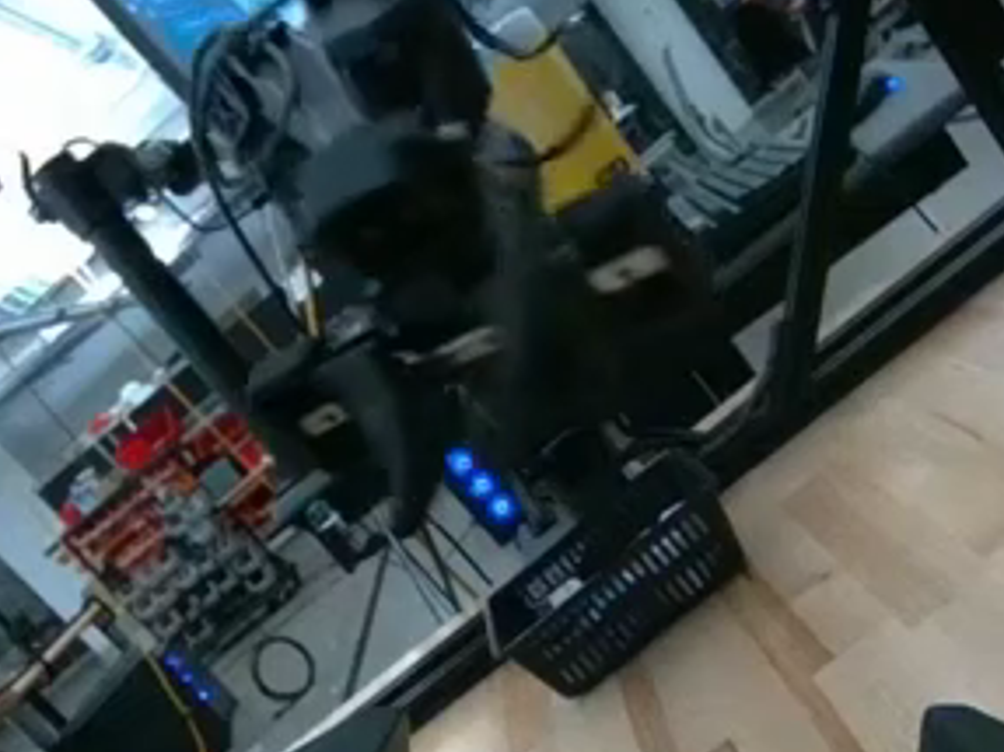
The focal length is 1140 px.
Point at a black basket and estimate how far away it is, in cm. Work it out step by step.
Location: (638, 568)
Edges: (520, 662), (719, 496)
Size in the image = √((719 − 520)² + (662 − 496)²) = 259 px
Real size ≈ 14.0 cm
Distance = focal length × real size / size in the image = 1140 × 14.0 / 259 = 61.6 cm
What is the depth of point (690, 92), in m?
4.048
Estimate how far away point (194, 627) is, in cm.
416.8
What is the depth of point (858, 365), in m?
0.738
